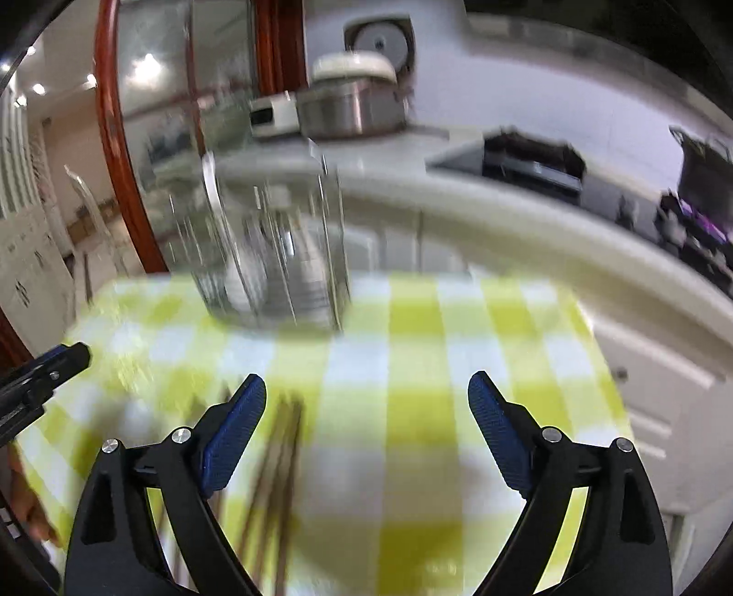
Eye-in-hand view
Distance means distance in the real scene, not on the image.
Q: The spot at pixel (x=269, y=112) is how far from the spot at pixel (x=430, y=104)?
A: Roughly 52.3 cm in a straight line.
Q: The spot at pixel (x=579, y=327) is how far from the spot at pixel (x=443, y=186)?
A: Roughly 25.4 cm in a straight line.
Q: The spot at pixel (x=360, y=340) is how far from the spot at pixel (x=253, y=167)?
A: Roughly 49.8 cm in a straight line.
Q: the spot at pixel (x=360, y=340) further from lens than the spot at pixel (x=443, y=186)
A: nope
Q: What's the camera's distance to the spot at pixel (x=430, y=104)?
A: I'd estimate 75.4 cm.
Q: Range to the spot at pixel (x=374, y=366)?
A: Maybe 25.4 cm.
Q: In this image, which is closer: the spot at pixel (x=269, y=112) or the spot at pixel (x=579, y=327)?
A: The spot at pixel (x=579, y=327) is closest.
